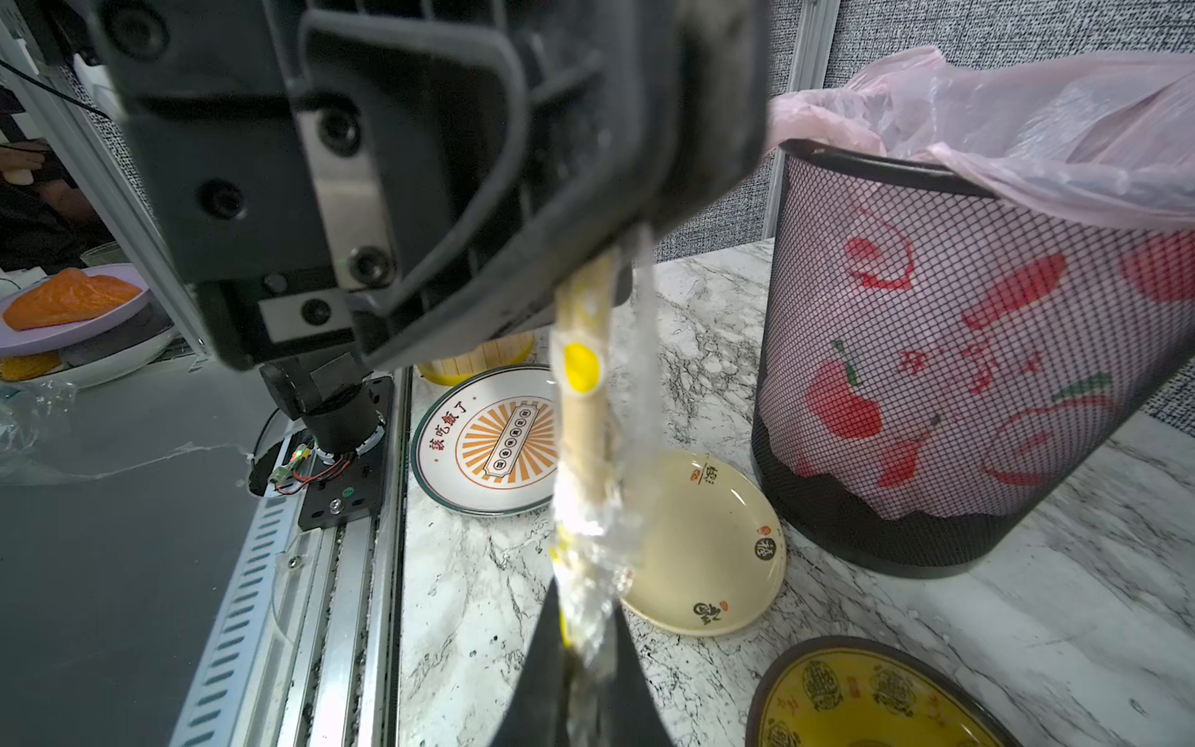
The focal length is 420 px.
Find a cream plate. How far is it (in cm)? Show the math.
Position in the image: (707, 579)
Edge pixels: (691, 634), (734, 469)
Span in the image = sqrt((734 - 691)**2 + (634 - 469)**2) = 171 px
Real span ~ 13.8 cm
Distance from the camera = focal length * real span / span in the image = 420 * 13.8 / 171 = 33.9 cm
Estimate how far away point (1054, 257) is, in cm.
17.1
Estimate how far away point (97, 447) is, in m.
0.494
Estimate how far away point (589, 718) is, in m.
0.071
